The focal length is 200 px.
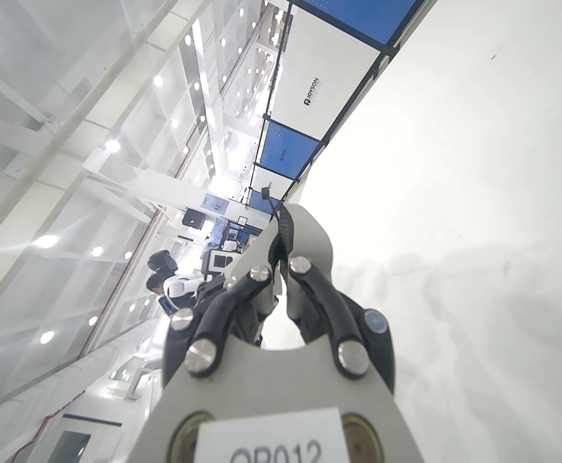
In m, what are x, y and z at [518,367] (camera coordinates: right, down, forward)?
(0.106, 0.071, 0.091)

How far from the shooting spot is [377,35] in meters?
1.542

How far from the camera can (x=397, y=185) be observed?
225 mm

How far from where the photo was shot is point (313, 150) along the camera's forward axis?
2.566m

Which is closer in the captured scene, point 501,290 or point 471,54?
point 501,290

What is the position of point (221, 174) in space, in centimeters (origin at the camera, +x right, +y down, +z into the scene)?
(-192.8, -115.6, 520.4)

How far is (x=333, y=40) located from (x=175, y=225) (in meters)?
4.515

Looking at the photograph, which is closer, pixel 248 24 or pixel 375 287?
pixel 375 287

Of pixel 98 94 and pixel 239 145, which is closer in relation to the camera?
pixel 98 94

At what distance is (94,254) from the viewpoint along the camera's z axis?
11.777 feet

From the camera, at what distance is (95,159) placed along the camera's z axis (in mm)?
2826

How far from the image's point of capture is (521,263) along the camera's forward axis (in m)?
0.105

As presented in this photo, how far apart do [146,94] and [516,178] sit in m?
4.778

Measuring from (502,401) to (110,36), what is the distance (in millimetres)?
4716

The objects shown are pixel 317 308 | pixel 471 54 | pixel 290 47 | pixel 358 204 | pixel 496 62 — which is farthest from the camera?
pixel 290 47

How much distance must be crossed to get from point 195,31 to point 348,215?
16.617 ft

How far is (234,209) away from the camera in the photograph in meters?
3.663

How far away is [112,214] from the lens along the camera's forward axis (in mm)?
3688

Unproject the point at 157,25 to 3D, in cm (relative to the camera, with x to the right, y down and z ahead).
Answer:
(-225.2, -318.8, 322.7)

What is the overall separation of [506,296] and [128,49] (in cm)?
478.5

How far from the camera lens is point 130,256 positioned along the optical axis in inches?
170.89

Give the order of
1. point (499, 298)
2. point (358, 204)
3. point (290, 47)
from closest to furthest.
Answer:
point (499, 298) < point (358, 204) < point (290, 47)

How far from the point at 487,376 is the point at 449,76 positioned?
0.255m
